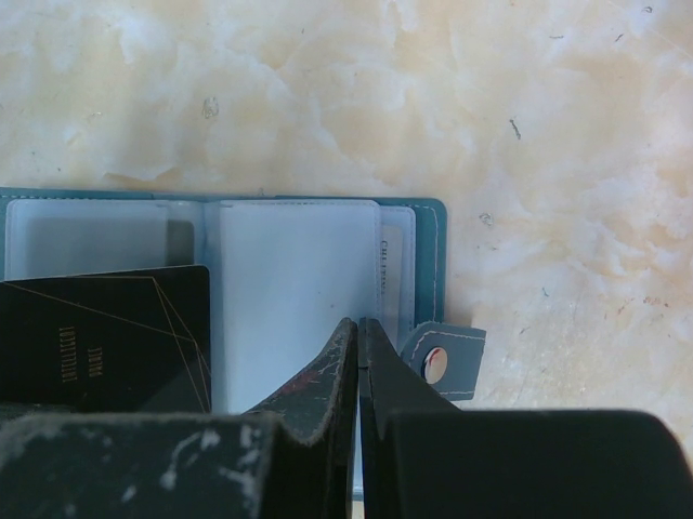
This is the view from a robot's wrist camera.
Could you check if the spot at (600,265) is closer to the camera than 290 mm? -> yep
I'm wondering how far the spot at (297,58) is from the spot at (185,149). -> 51 mm
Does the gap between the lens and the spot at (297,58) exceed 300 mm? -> nope
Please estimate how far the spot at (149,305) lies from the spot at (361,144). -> 84 mm
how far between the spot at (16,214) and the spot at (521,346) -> 173 mm
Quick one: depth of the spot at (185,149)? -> 170 mm
